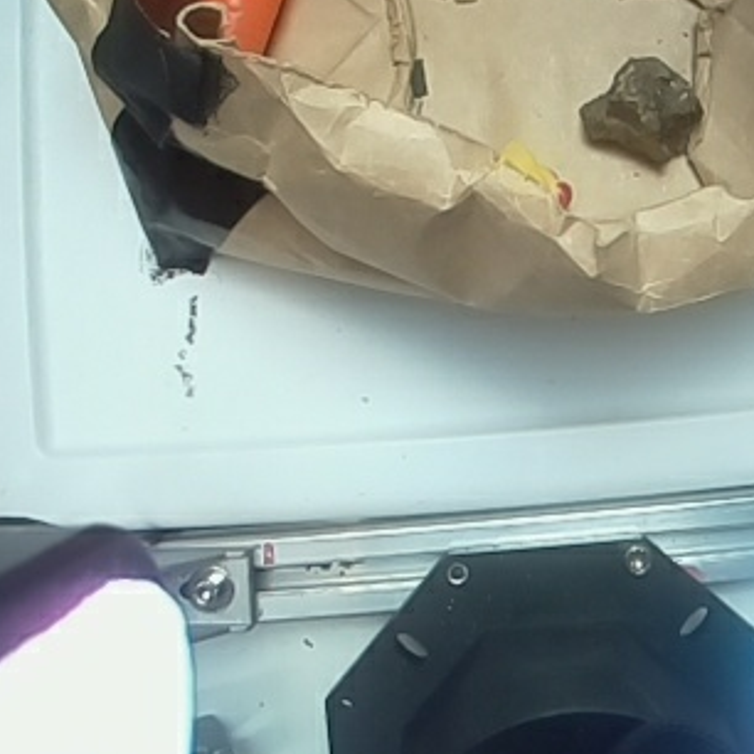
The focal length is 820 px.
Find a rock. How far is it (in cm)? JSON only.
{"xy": [641, 104], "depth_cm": 28.7}
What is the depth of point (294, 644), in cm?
29.3
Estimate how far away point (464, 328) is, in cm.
29.5
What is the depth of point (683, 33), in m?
0.298
